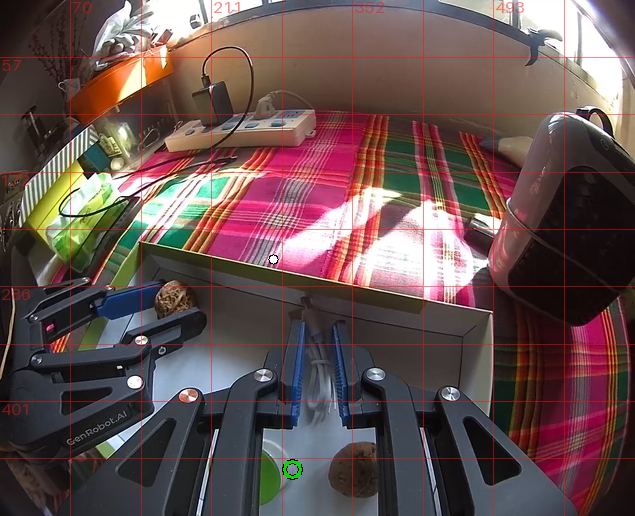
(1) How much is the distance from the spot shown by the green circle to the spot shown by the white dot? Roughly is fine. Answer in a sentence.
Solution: The spot shown by the green circle and the spot shown by the white dot are 0.14 m apart.
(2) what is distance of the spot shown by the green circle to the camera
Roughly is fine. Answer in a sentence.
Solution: The camera is separated from the spot shown by the green circle by 0.09 m.
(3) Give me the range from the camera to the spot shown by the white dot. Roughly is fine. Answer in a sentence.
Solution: From the viewpoint of this photo, the spot shown by the white dot is 0.17 m away.
